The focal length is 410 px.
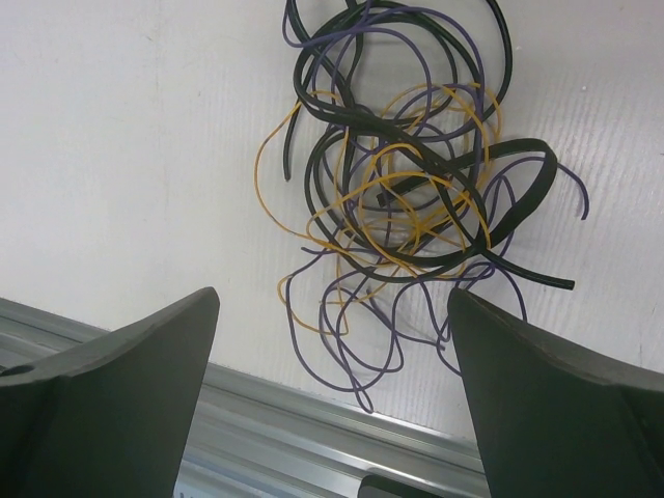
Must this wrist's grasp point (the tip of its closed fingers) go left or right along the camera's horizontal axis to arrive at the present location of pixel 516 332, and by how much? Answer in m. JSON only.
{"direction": "right", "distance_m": 0.046}

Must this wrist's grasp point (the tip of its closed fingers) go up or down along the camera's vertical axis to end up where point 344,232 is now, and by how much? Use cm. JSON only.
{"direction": "up", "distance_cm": 2.7}

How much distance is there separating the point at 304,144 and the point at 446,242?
0.103 m

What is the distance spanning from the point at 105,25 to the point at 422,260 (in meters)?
0.263

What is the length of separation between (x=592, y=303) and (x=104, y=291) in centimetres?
35.1

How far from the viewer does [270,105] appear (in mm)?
249

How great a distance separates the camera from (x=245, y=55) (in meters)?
0.247

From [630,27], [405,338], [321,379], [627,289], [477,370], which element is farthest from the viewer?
[321,379]

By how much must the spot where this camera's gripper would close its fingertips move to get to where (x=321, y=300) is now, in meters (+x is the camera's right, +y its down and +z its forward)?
(-0.009, 0.017, 0.120)

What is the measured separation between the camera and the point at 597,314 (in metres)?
0.216

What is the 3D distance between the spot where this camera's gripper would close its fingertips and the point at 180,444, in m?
0.068

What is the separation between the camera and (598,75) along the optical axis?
194 millimetres

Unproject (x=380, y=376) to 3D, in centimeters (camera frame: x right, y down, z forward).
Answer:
(2.9, 8.5, 26.9)

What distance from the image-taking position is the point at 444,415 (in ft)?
0.863

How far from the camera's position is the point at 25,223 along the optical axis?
34.5 cm

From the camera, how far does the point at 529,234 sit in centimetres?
21.9

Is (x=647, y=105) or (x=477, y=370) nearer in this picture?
(x=477, y=370)

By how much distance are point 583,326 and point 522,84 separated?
13.3cm

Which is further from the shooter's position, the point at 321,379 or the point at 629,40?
the point at 321,379

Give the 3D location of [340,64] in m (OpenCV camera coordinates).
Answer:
(0.002, -0.103, 0.229)

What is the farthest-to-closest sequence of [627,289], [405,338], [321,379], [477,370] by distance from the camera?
[321,379]
[405,338]
[627,289]
[477,370]

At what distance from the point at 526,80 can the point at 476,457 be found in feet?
0.754

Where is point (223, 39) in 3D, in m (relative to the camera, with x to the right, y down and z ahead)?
(-0.070, -0.128, 0.249)

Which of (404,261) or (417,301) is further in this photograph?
(417,301)

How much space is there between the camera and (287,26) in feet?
0.773

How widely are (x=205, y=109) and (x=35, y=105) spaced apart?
154mm

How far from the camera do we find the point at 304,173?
0.252 metres
